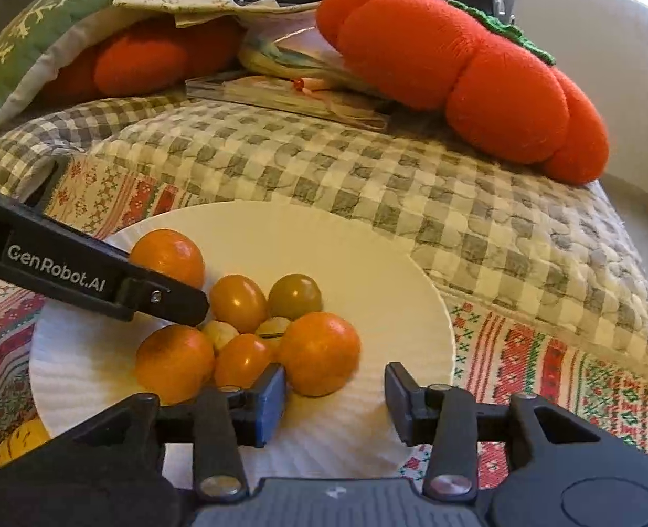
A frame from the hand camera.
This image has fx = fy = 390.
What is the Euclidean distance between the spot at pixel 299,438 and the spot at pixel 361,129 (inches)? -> 11.4 in
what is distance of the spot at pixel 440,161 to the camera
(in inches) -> 12.1 in
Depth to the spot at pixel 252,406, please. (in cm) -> 9.6 cm
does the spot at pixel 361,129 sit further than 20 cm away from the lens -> yes
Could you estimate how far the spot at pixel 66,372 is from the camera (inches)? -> 5.8 in
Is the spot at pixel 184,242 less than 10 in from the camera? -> yes
